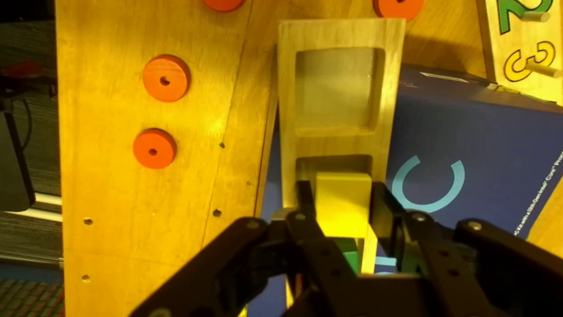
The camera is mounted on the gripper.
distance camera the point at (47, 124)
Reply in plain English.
The point at (47, 124) is at a depth of 1187 mm.
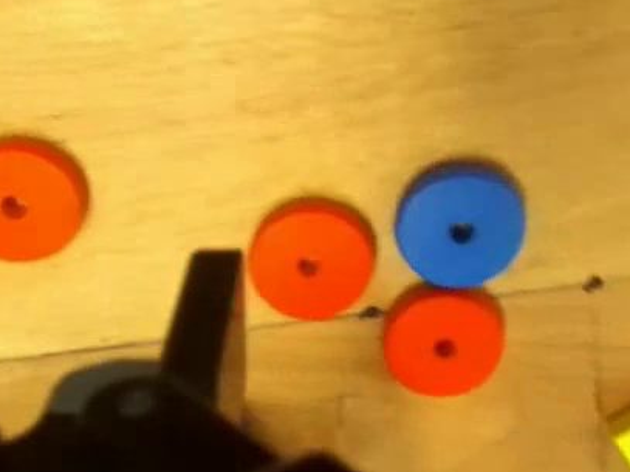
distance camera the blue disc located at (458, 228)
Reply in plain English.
The blue disc located at (458, 228) is at a depth of 335 mm.
